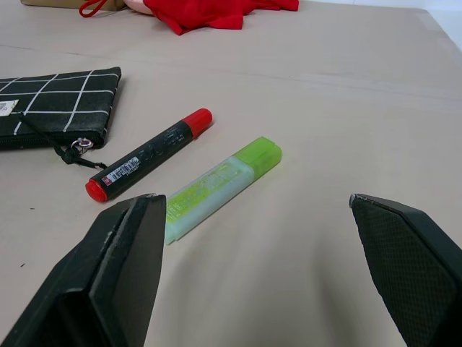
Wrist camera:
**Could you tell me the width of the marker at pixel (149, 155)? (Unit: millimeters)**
approx. 19 millimetres

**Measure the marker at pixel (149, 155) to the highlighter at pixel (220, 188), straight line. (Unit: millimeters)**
approx. 62 millimetres

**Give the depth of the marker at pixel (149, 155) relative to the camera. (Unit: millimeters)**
approx. 207 millimetres

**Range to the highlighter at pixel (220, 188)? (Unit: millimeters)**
approx. 182 millimetres

